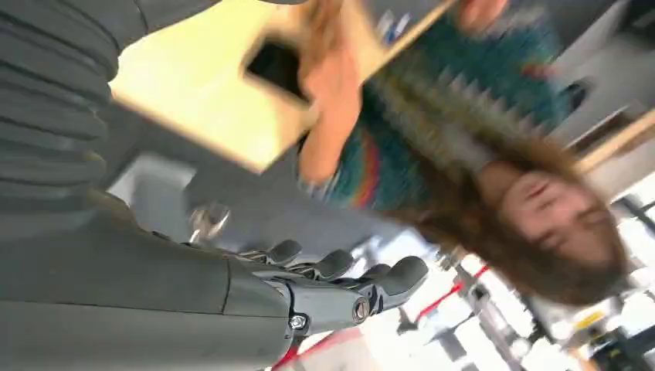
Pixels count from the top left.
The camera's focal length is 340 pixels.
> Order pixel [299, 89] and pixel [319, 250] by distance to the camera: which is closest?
pixel [299, 89]
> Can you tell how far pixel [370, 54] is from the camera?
0.57 m
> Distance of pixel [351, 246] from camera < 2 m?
no
